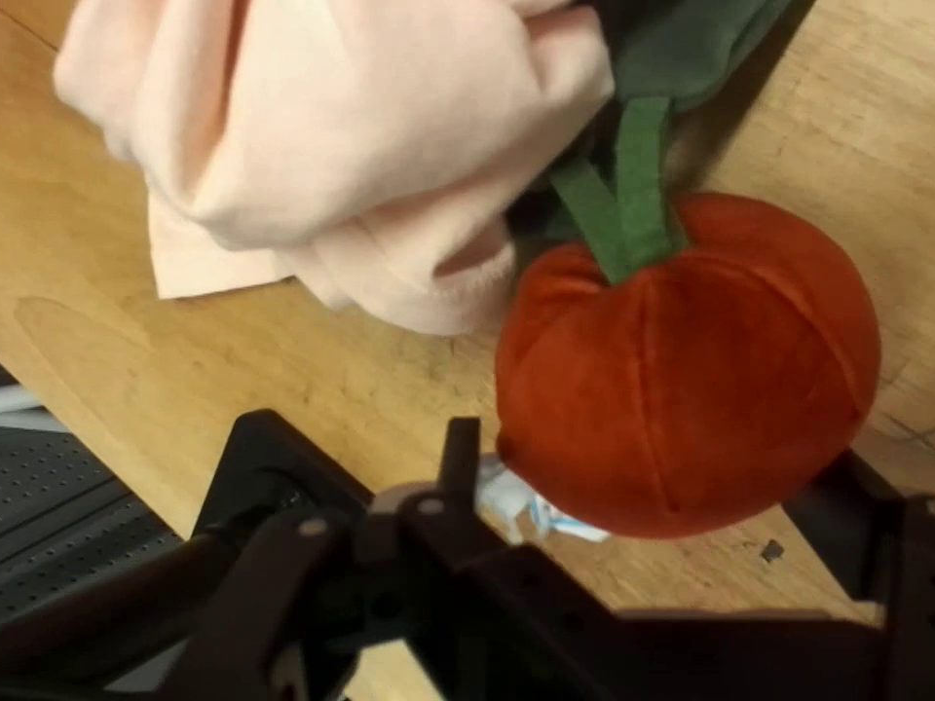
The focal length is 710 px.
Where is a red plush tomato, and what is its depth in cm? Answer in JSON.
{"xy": [685, 390], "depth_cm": 11.9}
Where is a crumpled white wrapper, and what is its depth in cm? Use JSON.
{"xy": [510, 501], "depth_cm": 22.3}
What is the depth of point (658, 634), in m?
0.09
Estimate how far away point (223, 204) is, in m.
0.14
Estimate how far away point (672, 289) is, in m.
0.12
